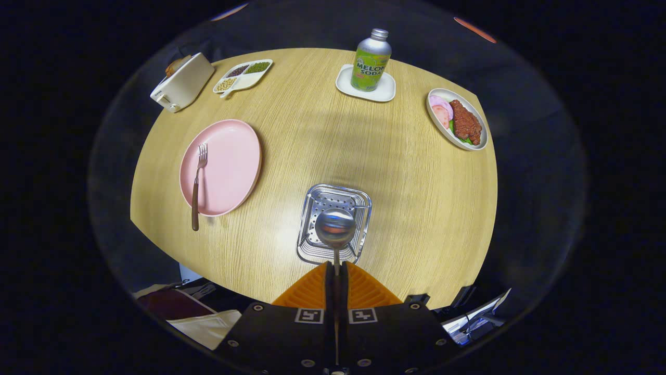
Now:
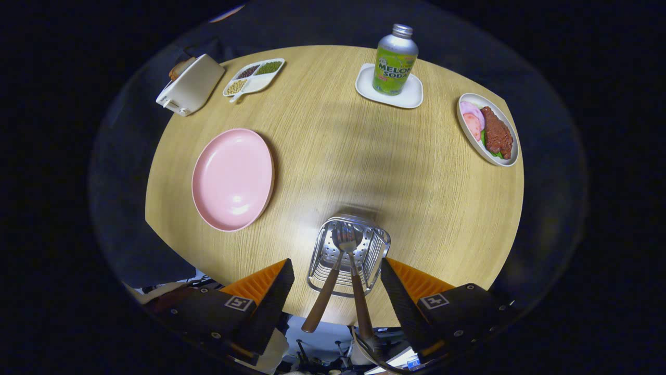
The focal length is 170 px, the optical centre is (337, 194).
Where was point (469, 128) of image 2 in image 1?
[438, 118]
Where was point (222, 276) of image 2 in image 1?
[207, 265]
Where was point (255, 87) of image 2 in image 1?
[244, 84]
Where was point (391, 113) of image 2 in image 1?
[367, 106]
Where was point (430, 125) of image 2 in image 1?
[402, 116]
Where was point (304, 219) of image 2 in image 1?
[289, 200]
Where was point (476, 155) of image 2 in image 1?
[445, 141]
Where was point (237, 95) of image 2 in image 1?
[226, 92]
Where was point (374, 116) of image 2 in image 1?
[352, 109]
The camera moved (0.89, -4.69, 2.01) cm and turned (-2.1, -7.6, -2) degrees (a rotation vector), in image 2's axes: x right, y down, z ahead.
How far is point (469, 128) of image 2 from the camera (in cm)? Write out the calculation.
Same point in image 1: (438, 118)
Lens distortion: too large to triangulate
Depth by eye ≈ 22.6 cm
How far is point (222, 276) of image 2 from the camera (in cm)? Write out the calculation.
Same point in image 1: (207, 265)
Lens distortion: too large to triangulate
Depth by eye ≈ 27.0 cm
